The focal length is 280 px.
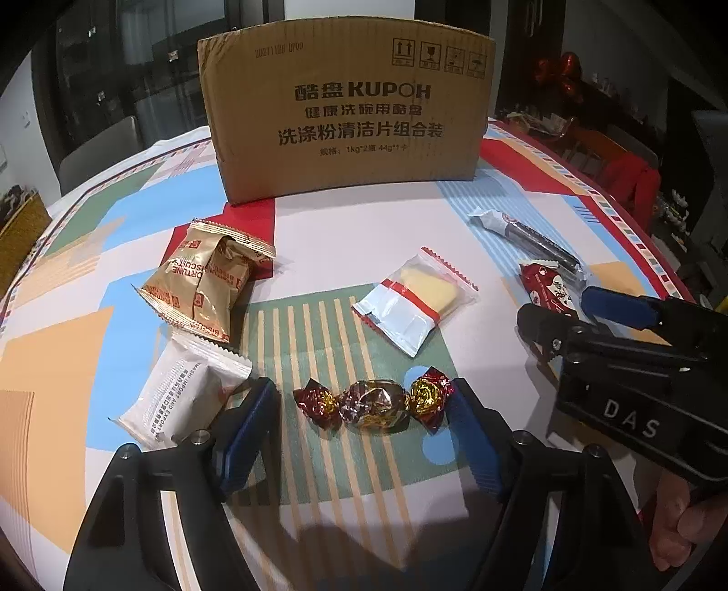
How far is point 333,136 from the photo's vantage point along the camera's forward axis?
0.604 feet

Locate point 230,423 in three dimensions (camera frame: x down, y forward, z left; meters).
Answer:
(0.038, 0.080, 0.043)

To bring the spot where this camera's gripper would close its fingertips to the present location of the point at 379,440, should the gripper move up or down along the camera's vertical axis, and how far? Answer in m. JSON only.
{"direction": "down", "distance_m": 0.020}

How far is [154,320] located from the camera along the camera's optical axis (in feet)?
0.470

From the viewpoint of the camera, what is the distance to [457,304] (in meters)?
0.149

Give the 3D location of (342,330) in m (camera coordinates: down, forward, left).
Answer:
(0.011, 0.141, 0.009)

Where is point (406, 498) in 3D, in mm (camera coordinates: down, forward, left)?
(76, 92, -18)

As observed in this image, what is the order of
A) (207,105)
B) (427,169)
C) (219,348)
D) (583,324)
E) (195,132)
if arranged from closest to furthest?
(583,324) → (219,348) → (207,105) → (427,169) → (195,132)

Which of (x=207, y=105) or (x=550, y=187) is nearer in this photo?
(x=207, y=105)

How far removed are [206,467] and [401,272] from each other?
12.9cm

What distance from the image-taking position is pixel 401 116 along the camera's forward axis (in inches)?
7.05

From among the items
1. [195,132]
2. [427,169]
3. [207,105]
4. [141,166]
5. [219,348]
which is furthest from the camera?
[195,132]

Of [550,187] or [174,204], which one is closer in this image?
[174,204]

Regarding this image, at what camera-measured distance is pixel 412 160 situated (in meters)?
0.214

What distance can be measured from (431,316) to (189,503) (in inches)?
4.89

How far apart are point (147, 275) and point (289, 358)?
14.2 centimetres

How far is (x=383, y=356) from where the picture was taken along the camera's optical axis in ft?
0.435

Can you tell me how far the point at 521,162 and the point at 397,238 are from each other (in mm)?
282

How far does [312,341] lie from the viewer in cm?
13.7

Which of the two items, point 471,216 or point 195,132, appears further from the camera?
point 195,132

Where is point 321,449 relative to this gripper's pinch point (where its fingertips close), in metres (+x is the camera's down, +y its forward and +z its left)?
(0.023, -0.026, 0.016)

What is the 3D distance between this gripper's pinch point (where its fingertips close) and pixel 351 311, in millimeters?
39

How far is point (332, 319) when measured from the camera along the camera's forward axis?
14.5 cm

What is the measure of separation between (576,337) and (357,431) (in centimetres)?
9.8

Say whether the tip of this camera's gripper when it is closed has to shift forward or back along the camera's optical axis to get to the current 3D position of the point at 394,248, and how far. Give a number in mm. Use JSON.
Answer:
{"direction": "forward", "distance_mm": 49}

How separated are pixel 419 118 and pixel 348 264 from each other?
0.136 meters

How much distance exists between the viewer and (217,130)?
6.10 inches
